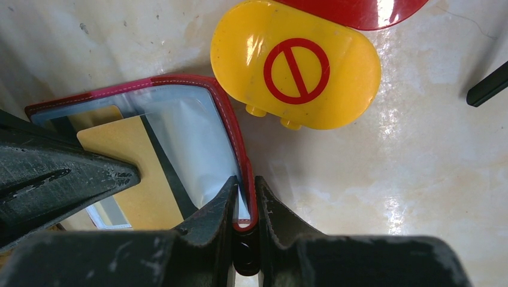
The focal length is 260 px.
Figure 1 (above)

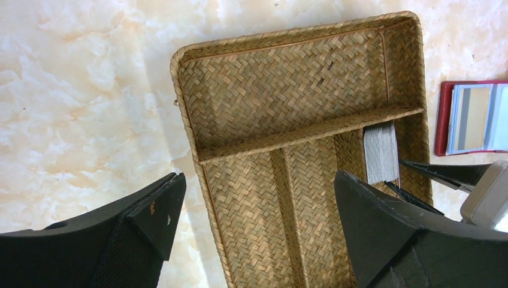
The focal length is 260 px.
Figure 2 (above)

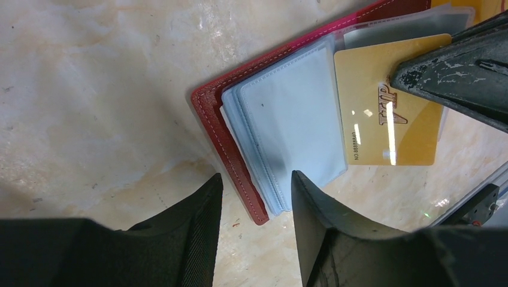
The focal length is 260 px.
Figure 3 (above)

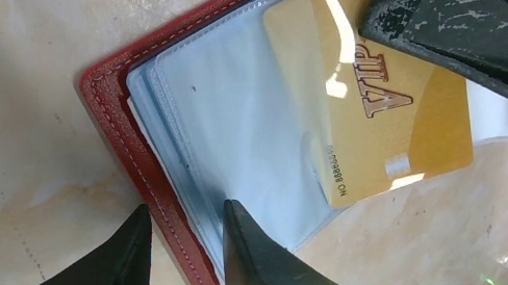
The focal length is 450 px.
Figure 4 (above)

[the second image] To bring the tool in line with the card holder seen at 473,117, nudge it right.
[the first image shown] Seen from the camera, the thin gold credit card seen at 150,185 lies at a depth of 16.3 cm.
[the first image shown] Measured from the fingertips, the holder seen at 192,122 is 4.5 cm away.
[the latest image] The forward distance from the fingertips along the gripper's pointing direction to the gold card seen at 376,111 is 2.8 cm.
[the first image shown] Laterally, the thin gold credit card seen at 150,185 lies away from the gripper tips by 6.2 cm left.
